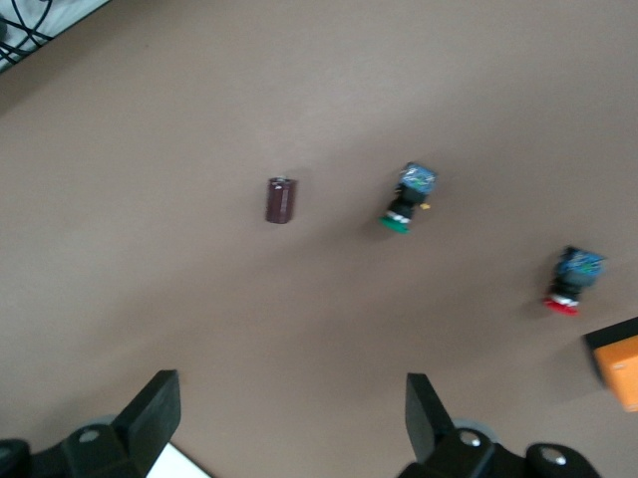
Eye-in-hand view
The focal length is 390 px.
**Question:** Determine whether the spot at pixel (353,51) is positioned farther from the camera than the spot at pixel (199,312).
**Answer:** No

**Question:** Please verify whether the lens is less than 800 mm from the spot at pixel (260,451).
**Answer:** Yes

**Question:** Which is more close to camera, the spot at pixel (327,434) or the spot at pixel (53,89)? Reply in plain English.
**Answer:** That's the spot at pixel (53,89).

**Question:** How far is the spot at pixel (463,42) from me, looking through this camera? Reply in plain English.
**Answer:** Roughly 411 mm.

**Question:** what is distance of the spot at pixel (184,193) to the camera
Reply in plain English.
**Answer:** It's about 488 mm away.

